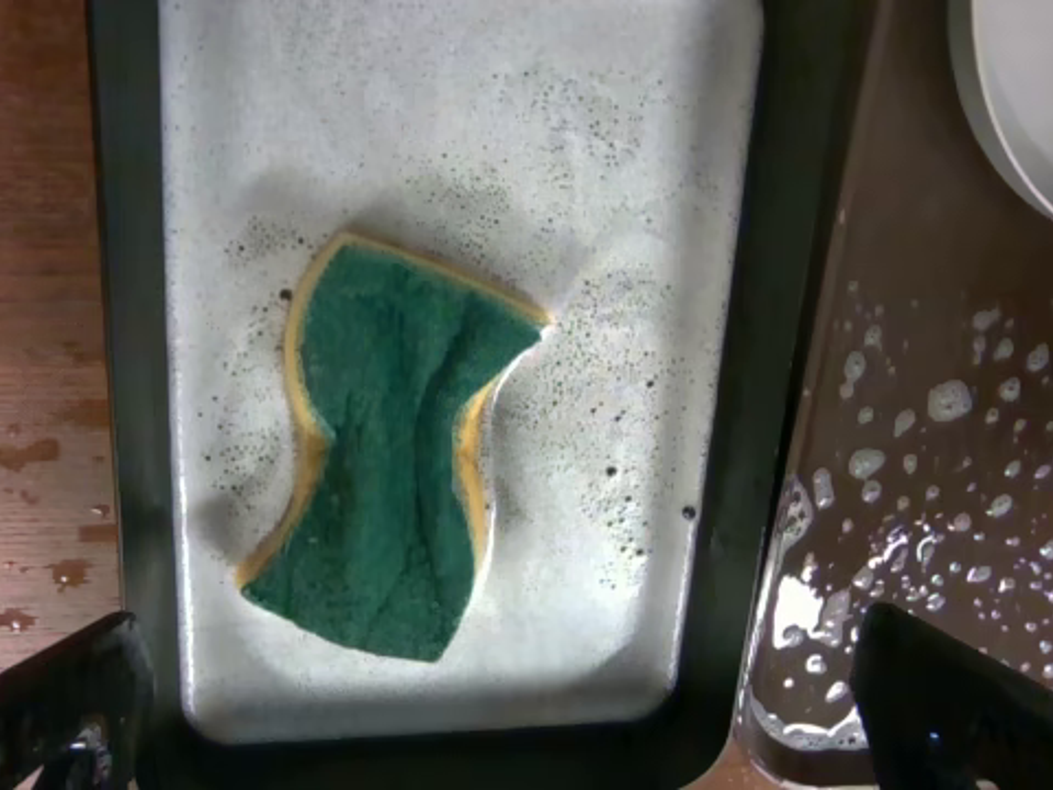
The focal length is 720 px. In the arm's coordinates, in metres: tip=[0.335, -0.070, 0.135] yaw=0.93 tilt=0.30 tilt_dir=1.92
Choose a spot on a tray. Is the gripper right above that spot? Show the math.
Tray: pixel (643, 742)
Spot straight below the gripper: (434, 419)
Offset right in the picture ≈ 0.082 m
Offset up in the picture ≈ -0.136 m
Picture right, in the arm's axes = (cos(yaw), sin(yaw)) = (cos(0.93), sin(0.93)) = (0.598, 0.802)
Picture up, in the arm's axes = (-sin(yaw), cos(yaw)) = (-0.802, 0.598)
Move = offset right × picture right + offset up × picture up = 0.082 × (0.598, 0.802) + (-0.136) × (-0.802, 0.598) = (0.158, -0.016) m
Target = tip + move = (0.335, -0.070) + (0.158, -0.016) = (0.493, -0.086) m
Distance to move = √(0.158² + (-0.016)²) = 0.159 m
Lined up (within 0.02 m)? 0.159 ≥ 0.02, so no
